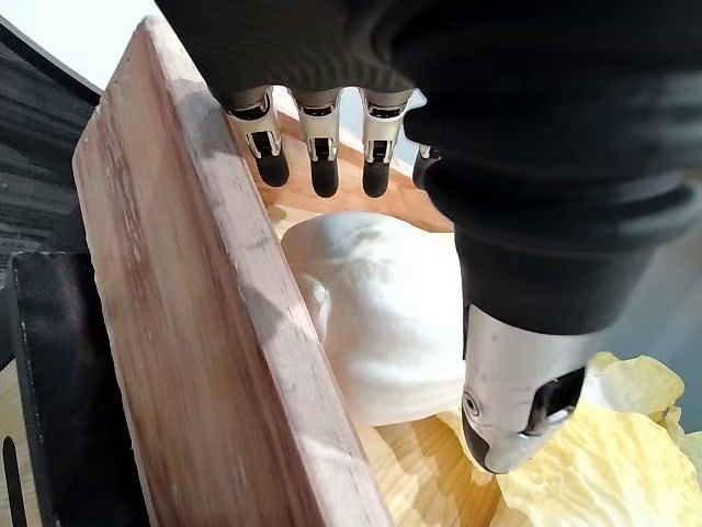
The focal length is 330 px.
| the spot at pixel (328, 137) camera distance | 15.8 centimetres |
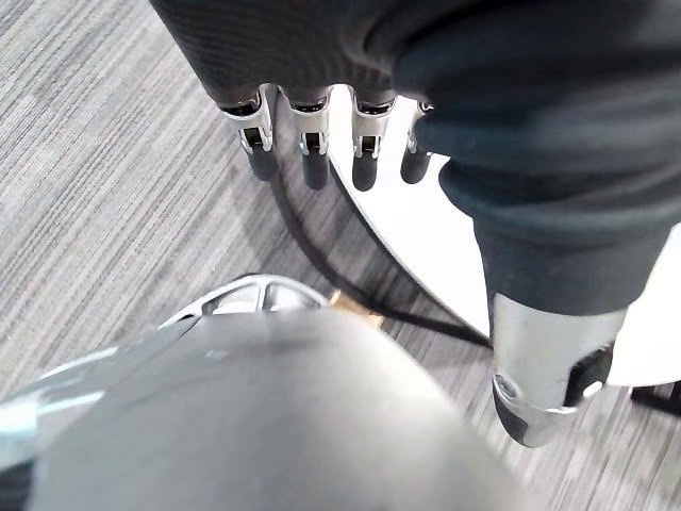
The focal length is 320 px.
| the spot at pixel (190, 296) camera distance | 49.2 centimetres |
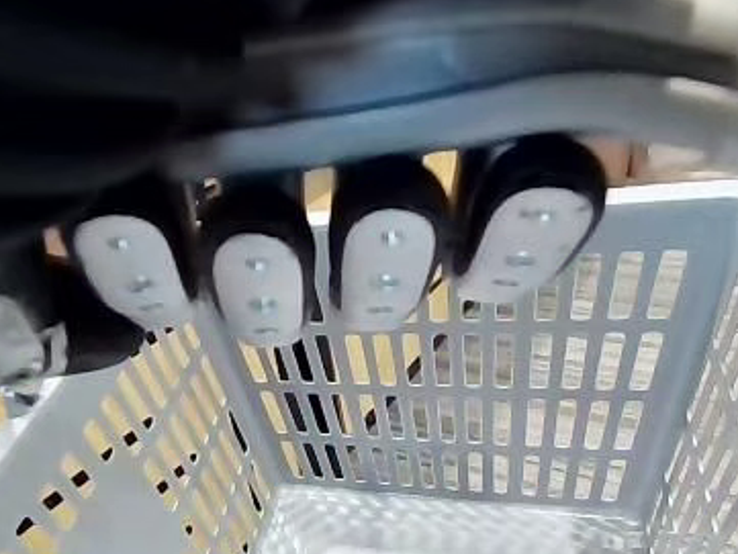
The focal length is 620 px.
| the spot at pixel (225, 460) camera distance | 32.9 centimetres |
